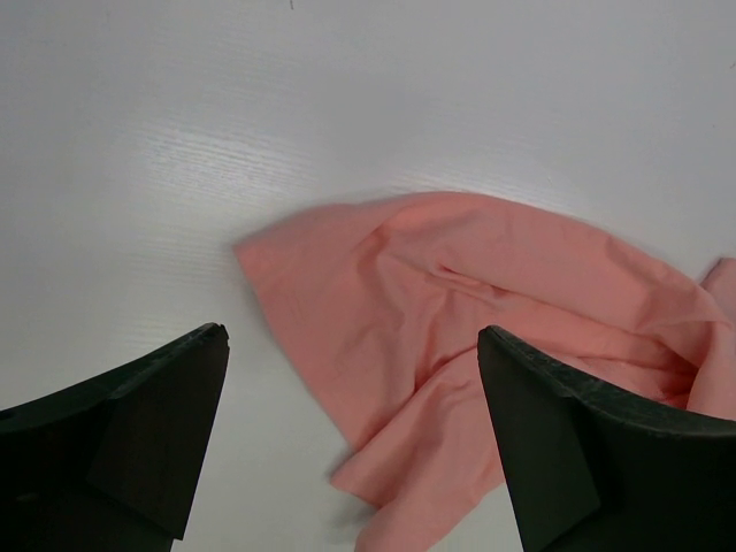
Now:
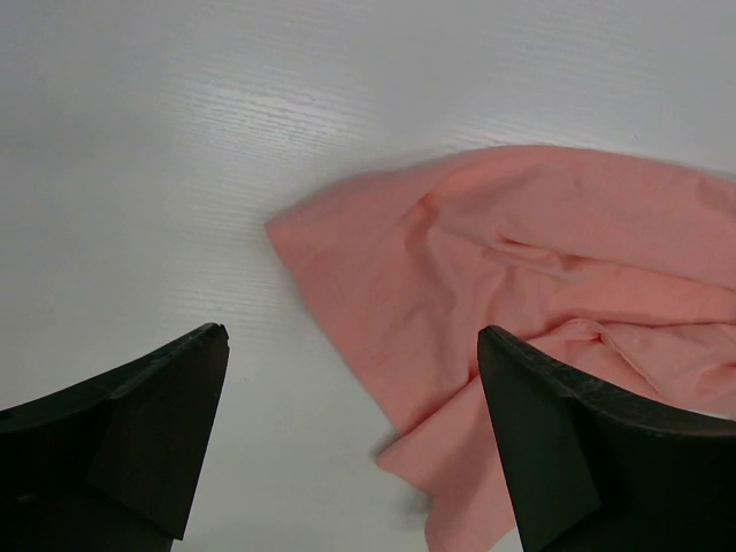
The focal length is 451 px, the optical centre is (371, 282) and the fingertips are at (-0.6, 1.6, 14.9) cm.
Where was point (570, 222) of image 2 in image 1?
[500, 257]
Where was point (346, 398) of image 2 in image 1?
[303, 417]
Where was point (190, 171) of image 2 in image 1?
[154, 205]
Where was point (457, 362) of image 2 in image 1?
[404, 377]
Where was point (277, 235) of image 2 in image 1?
[244, 256]
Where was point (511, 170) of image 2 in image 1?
[452, 212]
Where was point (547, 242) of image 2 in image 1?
[481, 274]
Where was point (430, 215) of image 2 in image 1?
[381, 244]
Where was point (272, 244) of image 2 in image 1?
[239, 265]
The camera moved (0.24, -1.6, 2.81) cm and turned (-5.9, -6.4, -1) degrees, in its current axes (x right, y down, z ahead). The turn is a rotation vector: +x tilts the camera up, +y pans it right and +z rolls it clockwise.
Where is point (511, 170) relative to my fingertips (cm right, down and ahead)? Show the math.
Match in image 1: (452, 212)
Lens distortion: too large to triangulate
Depth by eye ≈ 29.2 cm
Right of the camera = (x - centre x) * depth / focal length = (511 - 371) * 29.2 / 451 = 9.1 cm
Down from the camera = (y - centre y) * depth / focal length = (170 - 282) * 29.2 / 451 = -7.3 cm
Offset = (right, down, depth) - fingertips = (9.1, -7.3, 29.2) - (-0.6, 1.6, 14.9) = (9.7, -8.9, 14.3) cm
Between the fingers? no
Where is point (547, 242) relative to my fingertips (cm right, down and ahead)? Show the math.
Match in image 1: (481, 274)
Lens distortion: small, but the shift is too small to rely on once the turn is undone
Depth by eye ≈ 30.2 cm
Right of the camera = (x - centre x) * depth / focal length = (547 - 371) * 30.2 / 451 = 11.8 cm
Down from the camera = (y - centre y) * depth / focal length = (242 - 282) * 30.2 / 451 = -2.7 cm
Offset = (right, down, depth) - fingertips = (11.8, -2.7, 30.2) - (-0.6, 1.6, 14.9) = (12.4, -4.3, 15.3) cm
Between the fingers? no
